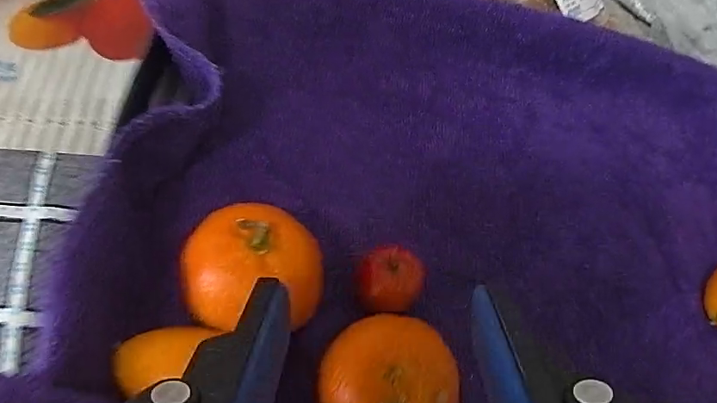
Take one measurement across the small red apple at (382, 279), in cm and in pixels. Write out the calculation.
Actual size ~ 2.2 cm
Edges: (355, 279), (424, 279)
Size in pixels = 424 - 355 = 69 px
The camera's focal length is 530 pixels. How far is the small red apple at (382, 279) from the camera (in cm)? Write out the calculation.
Distance = focal length * actual size / size in pixels = 530 * 2.2 / 69 = 16.9 cm
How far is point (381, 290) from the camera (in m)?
0.161
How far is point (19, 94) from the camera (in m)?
0.191
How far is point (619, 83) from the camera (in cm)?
25.8
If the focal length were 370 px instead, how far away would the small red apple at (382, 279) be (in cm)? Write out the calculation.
Distance = focal length * actual size / size in pixels = 370 * 2.2 / 69 = 11.8 cm
